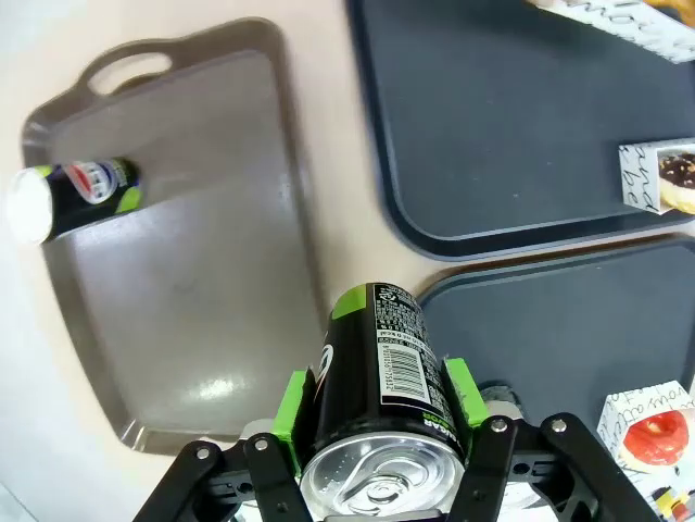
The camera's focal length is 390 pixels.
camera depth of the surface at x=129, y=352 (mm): 365
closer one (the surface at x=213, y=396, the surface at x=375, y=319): surface at x=375, y=319
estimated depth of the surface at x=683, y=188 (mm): 204
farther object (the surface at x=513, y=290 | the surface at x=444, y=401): surface at x=513, y=290
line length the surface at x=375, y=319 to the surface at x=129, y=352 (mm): 327
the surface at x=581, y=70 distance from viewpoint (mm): 249
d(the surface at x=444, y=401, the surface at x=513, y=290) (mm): 222
